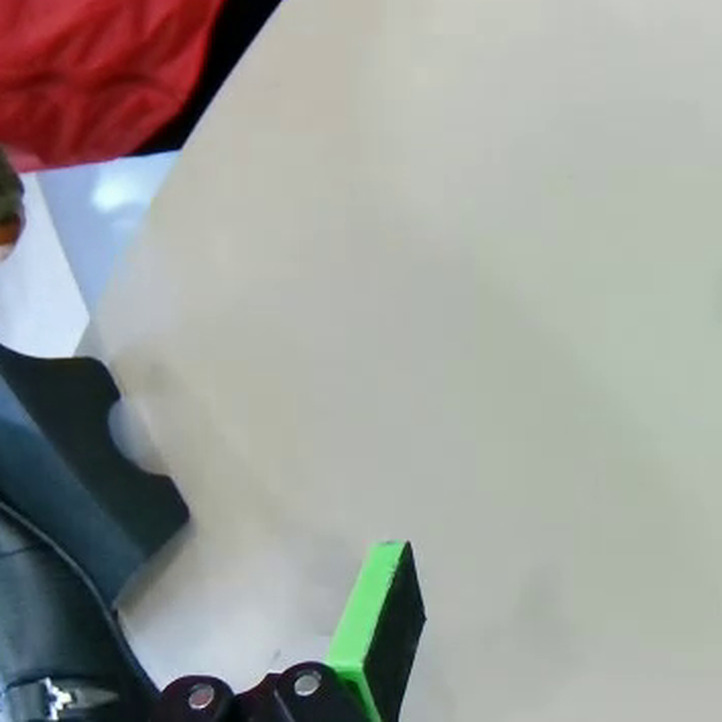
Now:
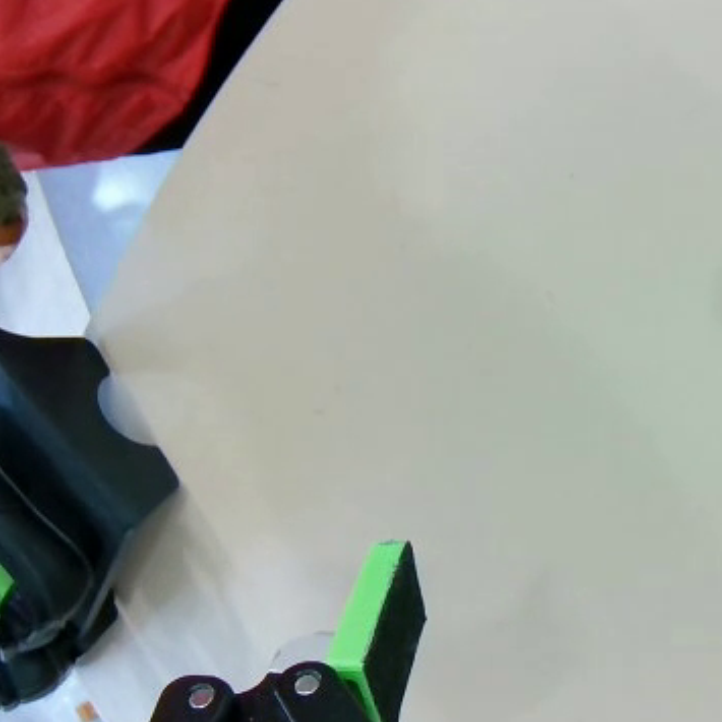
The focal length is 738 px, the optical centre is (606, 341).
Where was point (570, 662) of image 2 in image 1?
[569, 663]
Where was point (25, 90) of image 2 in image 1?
[22, 91]
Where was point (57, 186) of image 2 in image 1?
[56, 187]
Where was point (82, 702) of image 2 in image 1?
hidden
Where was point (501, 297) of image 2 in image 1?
[498, 299]
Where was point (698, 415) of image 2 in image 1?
[696, 417]
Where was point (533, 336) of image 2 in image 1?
[531, 337]
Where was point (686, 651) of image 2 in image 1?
[685, 652]
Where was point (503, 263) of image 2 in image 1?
[500, 264]
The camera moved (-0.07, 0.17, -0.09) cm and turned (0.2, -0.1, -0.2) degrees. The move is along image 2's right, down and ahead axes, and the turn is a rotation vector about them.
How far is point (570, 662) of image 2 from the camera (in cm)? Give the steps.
Match in image 1: (569, 663)
Lens distortion: too large to triangulate
Depth ≈ 40.2 cm
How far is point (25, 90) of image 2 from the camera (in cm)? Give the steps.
Match in image 1: (22, 91)
Lens distortion: too large to triangulate
Depth ≈ 45.6 cm
